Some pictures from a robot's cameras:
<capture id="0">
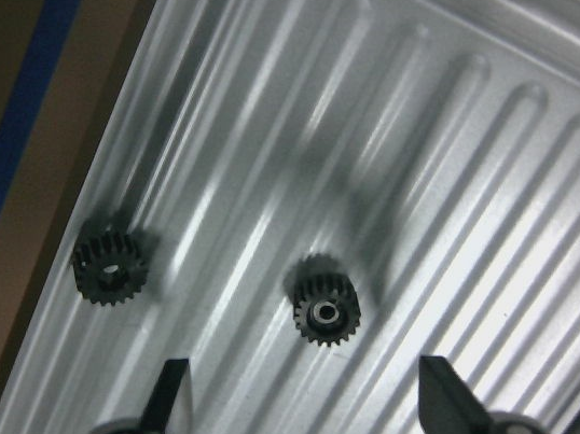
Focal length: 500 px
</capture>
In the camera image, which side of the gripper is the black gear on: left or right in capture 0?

left

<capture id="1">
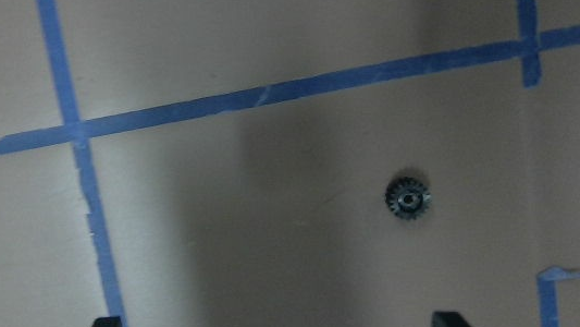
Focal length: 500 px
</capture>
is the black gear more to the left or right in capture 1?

right

